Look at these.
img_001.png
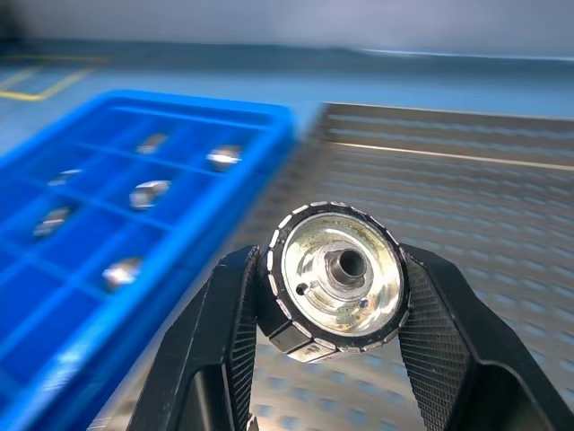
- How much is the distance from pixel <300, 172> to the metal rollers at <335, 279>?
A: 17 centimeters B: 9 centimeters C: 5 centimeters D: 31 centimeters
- D
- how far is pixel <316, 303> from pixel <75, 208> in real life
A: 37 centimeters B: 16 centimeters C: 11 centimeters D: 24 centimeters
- A
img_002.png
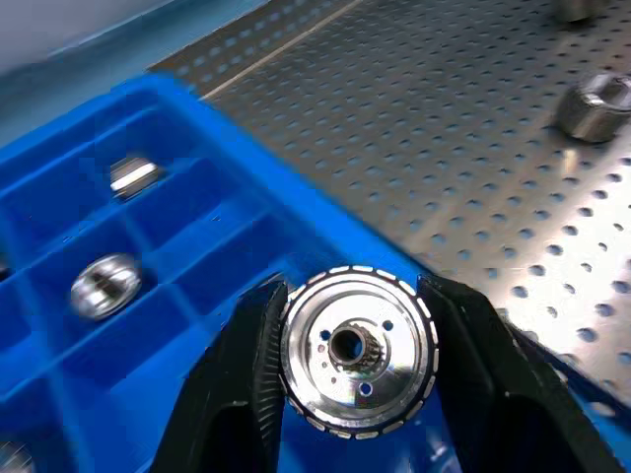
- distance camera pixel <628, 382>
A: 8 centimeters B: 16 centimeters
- B
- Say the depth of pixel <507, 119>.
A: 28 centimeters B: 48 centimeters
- A
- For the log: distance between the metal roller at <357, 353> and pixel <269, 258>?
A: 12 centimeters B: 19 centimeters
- A
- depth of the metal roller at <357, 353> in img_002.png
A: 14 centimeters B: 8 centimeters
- B
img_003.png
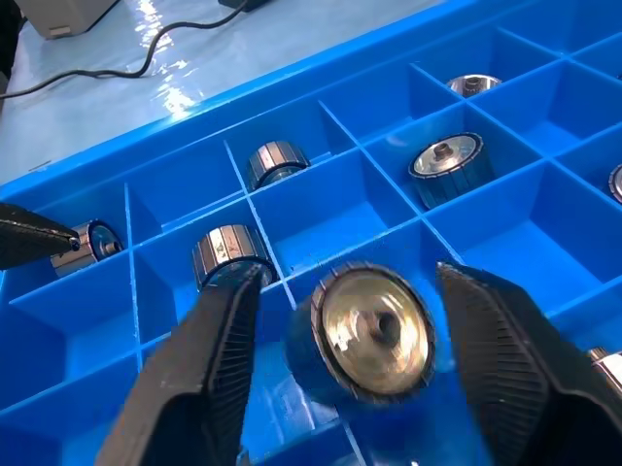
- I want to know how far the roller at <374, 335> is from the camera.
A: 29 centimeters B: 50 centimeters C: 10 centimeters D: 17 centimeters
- C
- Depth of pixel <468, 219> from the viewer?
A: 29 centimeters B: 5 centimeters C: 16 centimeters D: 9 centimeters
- C
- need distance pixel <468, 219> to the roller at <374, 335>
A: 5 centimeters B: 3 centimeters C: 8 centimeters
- C
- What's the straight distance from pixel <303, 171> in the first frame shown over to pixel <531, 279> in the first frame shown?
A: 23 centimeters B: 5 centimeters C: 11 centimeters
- A
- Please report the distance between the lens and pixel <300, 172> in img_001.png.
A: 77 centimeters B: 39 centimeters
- B
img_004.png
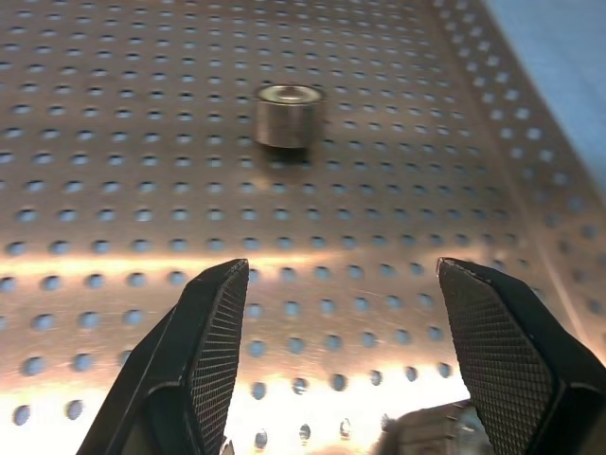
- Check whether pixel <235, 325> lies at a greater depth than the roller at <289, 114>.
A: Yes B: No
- B
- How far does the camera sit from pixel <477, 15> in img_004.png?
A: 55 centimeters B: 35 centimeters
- B
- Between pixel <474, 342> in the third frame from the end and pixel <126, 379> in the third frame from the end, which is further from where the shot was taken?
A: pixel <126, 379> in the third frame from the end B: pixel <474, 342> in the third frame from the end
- A
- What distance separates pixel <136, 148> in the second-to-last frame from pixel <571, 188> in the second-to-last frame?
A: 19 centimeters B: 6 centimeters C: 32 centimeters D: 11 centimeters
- A
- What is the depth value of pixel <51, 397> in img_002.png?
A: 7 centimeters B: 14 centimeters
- B
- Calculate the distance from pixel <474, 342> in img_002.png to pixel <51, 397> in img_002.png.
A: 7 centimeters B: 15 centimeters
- B
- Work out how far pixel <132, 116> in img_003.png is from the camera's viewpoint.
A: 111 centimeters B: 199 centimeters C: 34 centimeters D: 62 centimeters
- C
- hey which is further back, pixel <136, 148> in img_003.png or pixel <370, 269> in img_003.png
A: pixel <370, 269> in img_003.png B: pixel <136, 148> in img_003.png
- B
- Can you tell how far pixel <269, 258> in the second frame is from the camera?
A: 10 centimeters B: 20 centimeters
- B
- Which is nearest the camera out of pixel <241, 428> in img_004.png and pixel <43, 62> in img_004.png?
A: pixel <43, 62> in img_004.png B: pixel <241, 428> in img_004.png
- B
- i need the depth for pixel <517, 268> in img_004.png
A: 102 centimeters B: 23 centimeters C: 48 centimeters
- B
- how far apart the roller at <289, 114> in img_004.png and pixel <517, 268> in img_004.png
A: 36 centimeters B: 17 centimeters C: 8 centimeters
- B
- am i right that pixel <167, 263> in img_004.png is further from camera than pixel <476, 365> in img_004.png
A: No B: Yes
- B
